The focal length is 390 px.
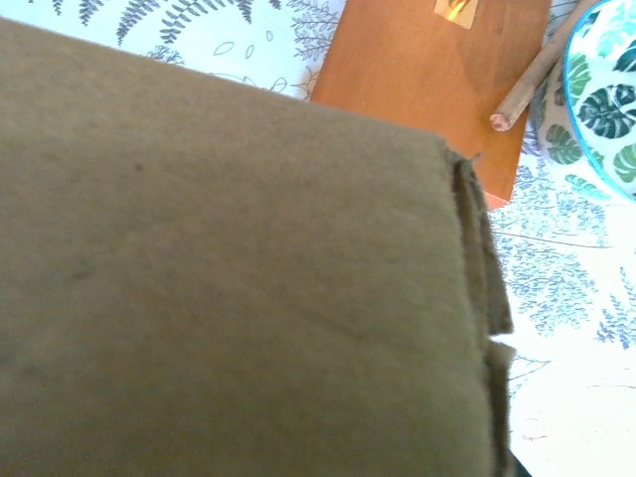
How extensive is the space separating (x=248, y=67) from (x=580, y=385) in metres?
0.26

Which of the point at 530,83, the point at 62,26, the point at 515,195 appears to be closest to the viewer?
the point at 62,26

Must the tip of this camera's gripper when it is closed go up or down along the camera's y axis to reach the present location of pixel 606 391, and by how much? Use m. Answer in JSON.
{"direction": "down", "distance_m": 0.054}

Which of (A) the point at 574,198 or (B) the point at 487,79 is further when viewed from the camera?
(A) the point at 574,198

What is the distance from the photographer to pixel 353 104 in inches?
7.76

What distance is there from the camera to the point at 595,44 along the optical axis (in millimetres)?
218

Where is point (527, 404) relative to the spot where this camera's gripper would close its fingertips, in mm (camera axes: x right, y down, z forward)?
(112, 56, 118)

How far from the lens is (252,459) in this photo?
0.162 ft

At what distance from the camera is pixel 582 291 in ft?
0.76

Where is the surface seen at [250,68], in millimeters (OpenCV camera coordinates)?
(-37, -91, 206)

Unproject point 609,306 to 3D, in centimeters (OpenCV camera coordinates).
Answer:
(17.7, 4.2, 23.5)

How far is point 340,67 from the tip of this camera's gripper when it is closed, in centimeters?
16.3

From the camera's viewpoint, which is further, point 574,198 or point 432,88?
point 574,198

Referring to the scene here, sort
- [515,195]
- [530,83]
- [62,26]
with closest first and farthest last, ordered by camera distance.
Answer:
[62,26]
[530,83]
[515,195]

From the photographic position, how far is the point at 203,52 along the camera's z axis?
202 mm

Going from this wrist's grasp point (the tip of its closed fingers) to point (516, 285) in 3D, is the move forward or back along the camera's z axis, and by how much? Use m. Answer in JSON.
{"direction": "forward", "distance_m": 0.129}

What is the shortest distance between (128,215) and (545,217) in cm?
24.0

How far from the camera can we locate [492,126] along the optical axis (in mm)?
214

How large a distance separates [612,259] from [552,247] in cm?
4.6

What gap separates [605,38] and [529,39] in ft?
0.13

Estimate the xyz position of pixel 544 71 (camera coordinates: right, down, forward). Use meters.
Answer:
(0.124, -0.093, 0.213)

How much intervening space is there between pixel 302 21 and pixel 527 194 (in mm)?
167

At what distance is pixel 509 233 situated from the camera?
0.744 feet

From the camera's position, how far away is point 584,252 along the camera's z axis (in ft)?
0.78

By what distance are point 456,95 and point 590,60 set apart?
9.2cm

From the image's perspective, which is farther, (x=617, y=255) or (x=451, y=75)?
(x=617, y=255)

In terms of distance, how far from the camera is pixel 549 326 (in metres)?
0.22
